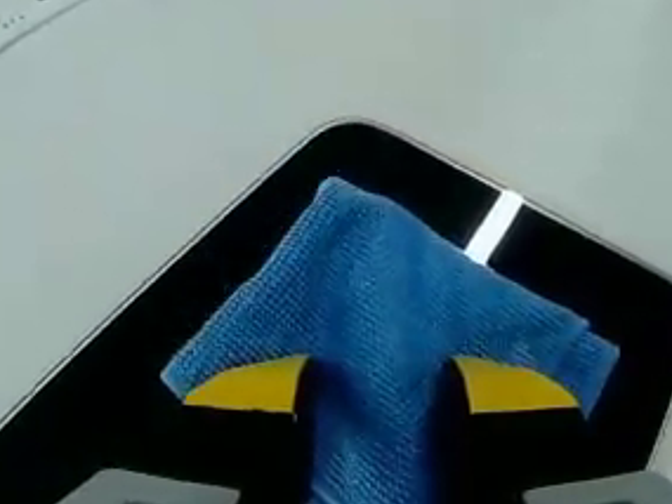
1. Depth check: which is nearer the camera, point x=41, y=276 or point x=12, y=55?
Point x=41, y=276
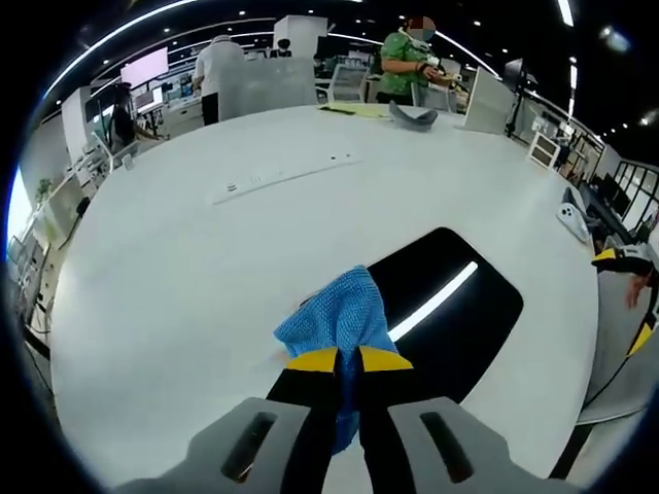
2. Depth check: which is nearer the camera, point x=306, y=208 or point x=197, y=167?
Point x=306, y=208
